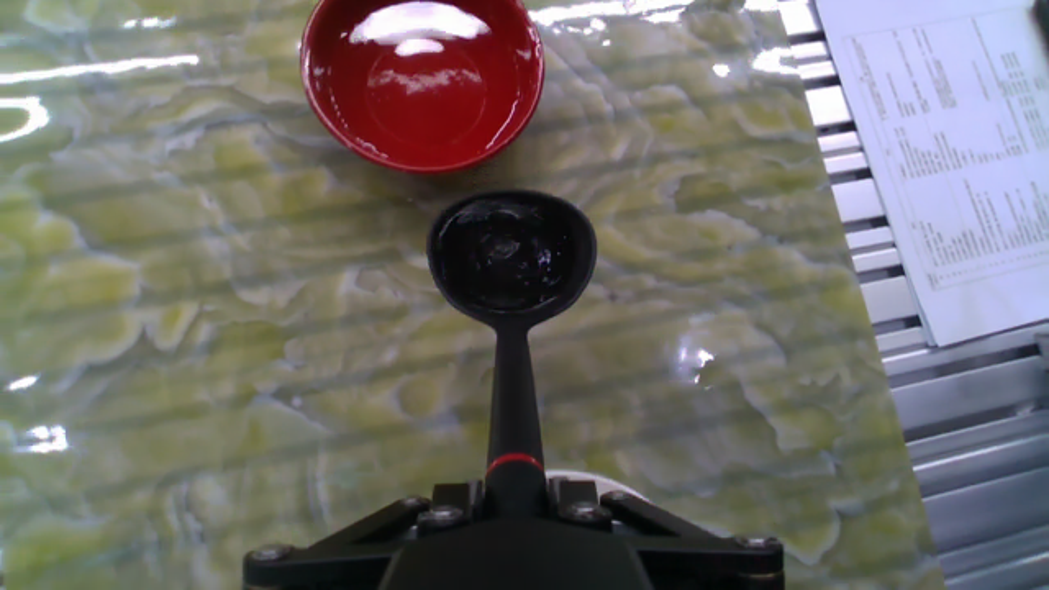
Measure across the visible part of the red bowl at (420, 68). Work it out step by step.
Physical size ≈ 15.7 cm
Edge pixels: (305, 86), (541, 86)
Size in pixels = 541 − 305 = 236 px
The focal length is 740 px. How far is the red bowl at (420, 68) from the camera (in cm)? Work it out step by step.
Distance = focal length × physical size / size in pixels = 740 × 15.7 / 236 = 49.2 cm
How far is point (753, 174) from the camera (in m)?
0.568
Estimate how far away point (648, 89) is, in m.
0.573
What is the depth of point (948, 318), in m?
0.562
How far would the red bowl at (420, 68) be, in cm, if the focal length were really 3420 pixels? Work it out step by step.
Distance = focal length × physical size / size in pixels = 3420 × 15.7 / 236 = 227.5 cm
